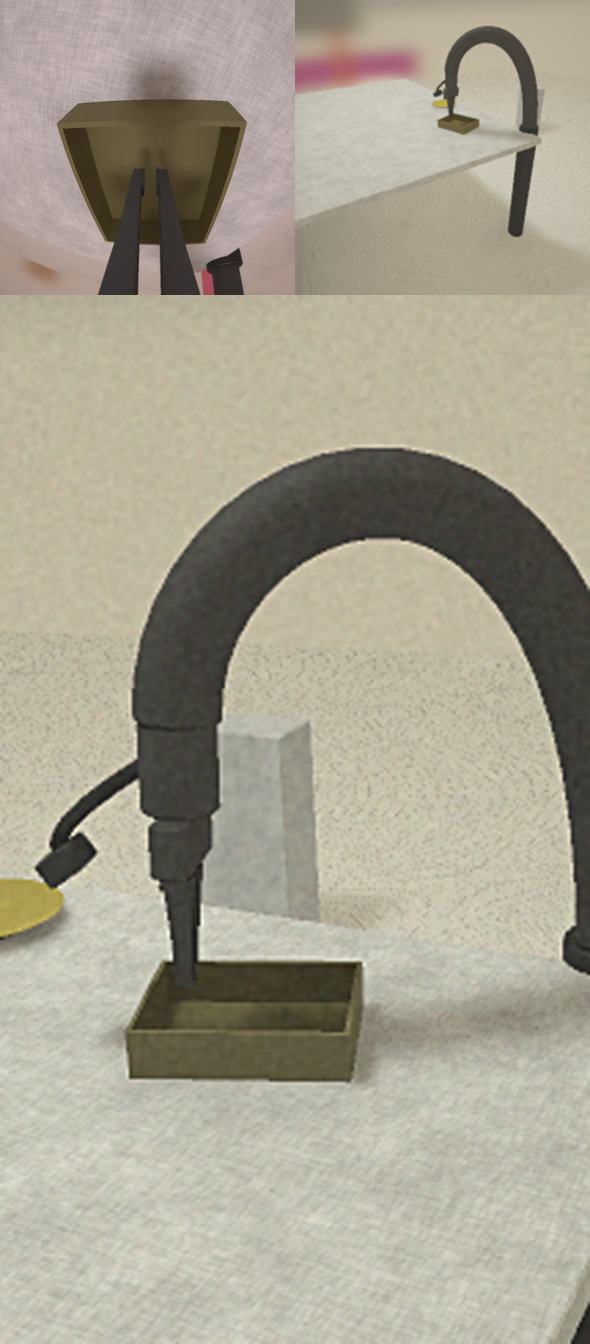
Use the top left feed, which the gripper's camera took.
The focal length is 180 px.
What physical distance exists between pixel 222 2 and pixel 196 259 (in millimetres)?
424

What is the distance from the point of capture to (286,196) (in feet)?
0.664

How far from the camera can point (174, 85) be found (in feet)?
0.440

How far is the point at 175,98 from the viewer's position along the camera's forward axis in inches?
5.52

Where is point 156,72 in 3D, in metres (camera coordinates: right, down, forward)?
(0.006, -0.058, 0.129)

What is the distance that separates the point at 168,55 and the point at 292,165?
7.62 inches

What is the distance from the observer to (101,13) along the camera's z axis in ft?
0.342

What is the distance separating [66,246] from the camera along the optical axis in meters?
0.336

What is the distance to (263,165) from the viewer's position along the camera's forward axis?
17.3 centimetres

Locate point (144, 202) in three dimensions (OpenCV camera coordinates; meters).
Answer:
(-0.004, 0.067, 0.211)

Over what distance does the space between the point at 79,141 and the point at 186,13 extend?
0.436 feet

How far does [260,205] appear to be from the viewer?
214mm

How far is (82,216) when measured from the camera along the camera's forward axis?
249 millimetres

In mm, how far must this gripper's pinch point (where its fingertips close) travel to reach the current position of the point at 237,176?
119

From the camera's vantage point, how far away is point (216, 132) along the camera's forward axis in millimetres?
151

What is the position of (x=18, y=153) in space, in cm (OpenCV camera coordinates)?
(-16.6, 0.7, 18.8)

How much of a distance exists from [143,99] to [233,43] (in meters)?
0.086

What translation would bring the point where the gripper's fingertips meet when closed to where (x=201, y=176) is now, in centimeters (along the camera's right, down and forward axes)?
(5.6, 1.2, 6.0)

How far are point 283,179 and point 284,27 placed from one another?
0.182 m

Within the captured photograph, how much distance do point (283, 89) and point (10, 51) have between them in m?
0.257
